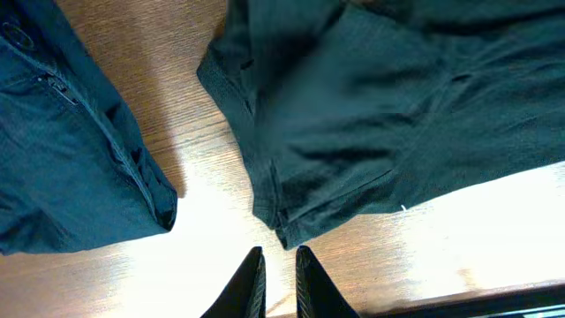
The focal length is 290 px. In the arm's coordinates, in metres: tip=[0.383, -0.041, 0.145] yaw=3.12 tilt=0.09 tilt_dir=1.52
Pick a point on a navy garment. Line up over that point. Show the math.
Navy garment: at (89, 194)
Going straight down, the gripper lands at: (283, 107)
Error right in the image ≈ -0.142 m
Error up in the image ≈ -0.053 m
Image right, in the arm's axes = (cos(yaw), sin(yaw)) = (cos(3.12), sin(3.12)) = (-1.000, 0.022)
Image up, in the arm's axes = (-sin(yaw), cos(yaw)) = (-0.022, -1.000)
Move = error right × image right + error up × image up = -0.142 × (-1.000, 0.022) + (-0.053) × (-0.022, -1.000) = (0.143, 0.050) m
Target = tip + move = (0.383, -0.041) + (0.143, 0.050) = (0.526, 0.009) m
Length of the move = √(0.143² + 0.050²) = 0.151 m
Lined up before moving (within 0.02 m)? 0.151 ≥ 0.02, so no
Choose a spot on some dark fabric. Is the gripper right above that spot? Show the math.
Dark fabric: at (389, 100)
Going straight down, the gripper lands at: (283, 107)
Error right in the image ≈ 0.081 m
Error up in the image ≈ 0.006 m
Image right, in the arm's axes = (cos(yaw), sin(yaw)) = (cos(3.12), sin(3.12)) = (-1.000, 0.022)
Image up, in the arm's axes = (-sin(yaw), cos(yaw)) = (-0.022, -1.000)
Move = error right × image right + error up × image up = 0.081 × (-1.000, 0.022) + 0.006 × (-0.022, -1.000) = (-0.081, -0.004) m
Target = tip + move = (0.383, -0.041) + (-0.081, -0.004) = (0.302, -0.045) m
Length of the move = √((-0.081)² + (-0.004)²) = 0.081 m
Lined up (within 0.02 m)? 0.081 ≥ 0.02, so no
